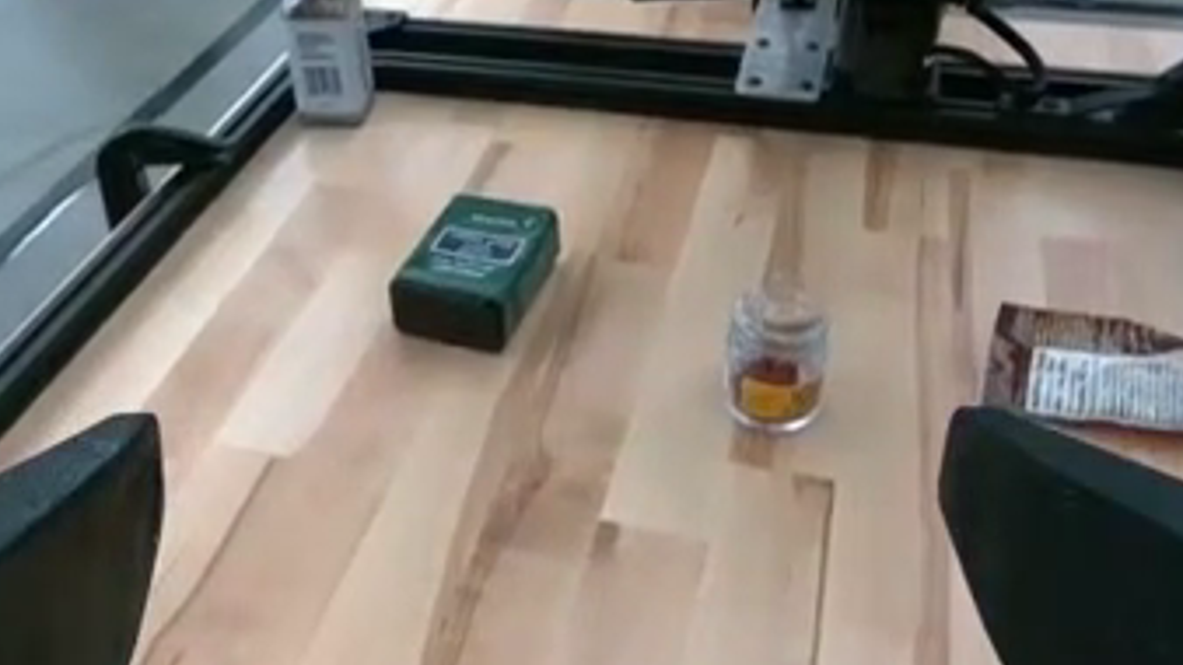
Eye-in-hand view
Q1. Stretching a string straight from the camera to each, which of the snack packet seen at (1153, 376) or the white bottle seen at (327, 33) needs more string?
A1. The white bottle.

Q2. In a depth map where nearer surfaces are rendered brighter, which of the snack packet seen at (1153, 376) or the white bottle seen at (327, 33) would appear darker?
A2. The white bottle.

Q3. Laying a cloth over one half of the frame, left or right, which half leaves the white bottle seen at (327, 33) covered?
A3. Left.

